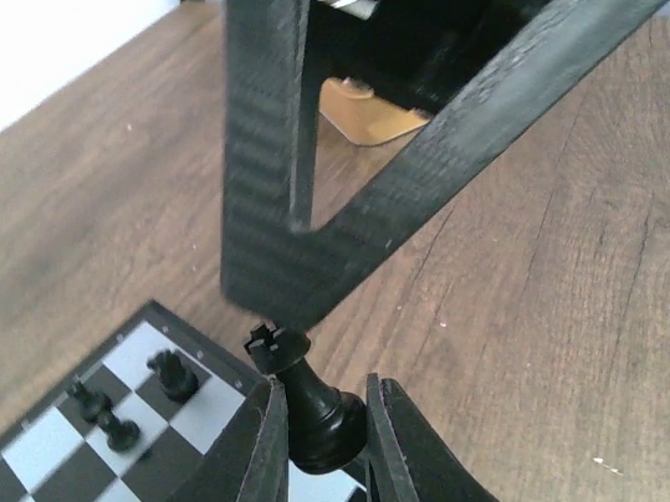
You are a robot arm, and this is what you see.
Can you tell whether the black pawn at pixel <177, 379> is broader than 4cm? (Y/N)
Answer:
N
